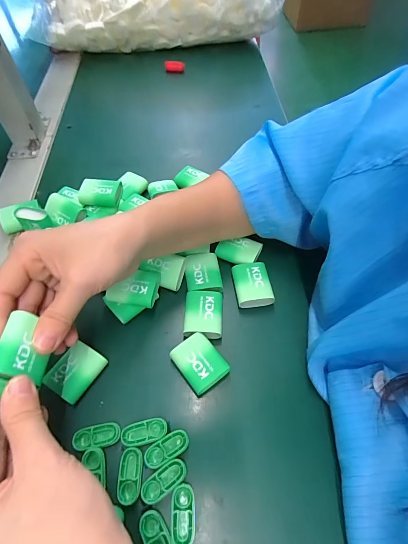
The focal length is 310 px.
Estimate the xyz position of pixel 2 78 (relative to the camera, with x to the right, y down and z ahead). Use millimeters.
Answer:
(-242, -232, 375)

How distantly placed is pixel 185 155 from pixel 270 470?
37.6 cm

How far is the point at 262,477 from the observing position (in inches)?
9.35

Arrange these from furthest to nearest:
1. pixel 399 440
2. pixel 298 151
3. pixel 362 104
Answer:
1. pixel 298 151
2. pixel 362 104
3. pixel 399 440

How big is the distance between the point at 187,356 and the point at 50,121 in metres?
0.428

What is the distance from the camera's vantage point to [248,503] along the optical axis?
0.739 ft

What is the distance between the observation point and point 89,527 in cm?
14.7

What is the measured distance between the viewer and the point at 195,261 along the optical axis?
31.5 cm

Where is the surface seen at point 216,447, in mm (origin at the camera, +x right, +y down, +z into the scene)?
(10, 141, 252)

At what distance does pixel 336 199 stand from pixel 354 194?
0.050 feet

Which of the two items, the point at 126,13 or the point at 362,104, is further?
the point at 126,13

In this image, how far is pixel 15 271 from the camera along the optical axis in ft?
0.678

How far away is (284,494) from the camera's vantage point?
229 millimetres

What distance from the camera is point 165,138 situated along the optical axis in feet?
1.511

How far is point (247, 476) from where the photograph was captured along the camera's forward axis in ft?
0.782

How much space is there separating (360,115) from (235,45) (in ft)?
1.736

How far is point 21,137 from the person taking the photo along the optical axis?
426 mm

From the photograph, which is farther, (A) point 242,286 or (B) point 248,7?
(B) point 248,7

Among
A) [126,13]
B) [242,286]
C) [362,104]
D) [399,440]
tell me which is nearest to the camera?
[399,440]

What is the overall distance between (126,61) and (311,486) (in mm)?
688

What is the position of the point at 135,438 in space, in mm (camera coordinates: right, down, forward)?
(-52, 127, 238)

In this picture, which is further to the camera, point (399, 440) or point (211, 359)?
point (211, 359)

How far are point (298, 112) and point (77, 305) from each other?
8.706 feet
